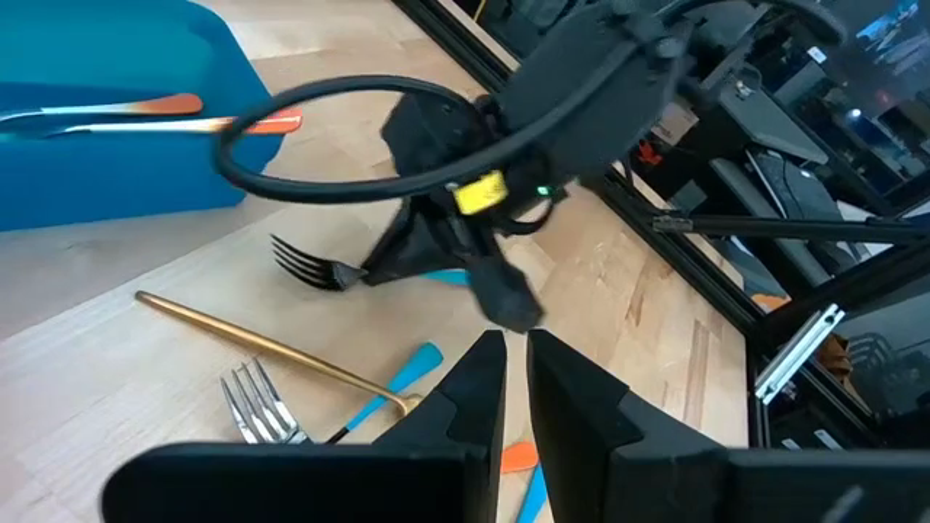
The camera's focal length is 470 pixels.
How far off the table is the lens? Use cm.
Approximately 25.8cm

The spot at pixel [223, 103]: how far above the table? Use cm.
Approximately 2.9cm

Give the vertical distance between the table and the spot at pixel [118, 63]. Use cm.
Approximately 1.9cm

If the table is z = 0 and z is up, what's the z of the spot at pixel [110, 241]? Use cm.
Approximately 0.0cm

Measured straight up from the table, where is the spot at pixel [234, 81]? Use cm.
Approximately 4.9cm

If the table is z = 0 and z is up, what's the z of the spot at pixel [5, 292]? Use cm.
Approximately 0.0cm

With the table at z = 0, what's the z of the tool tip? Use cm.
Approximately 18.4cm

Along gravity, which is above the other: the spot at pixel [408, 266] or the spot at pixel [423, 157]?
The spot at pixel [423, 157]

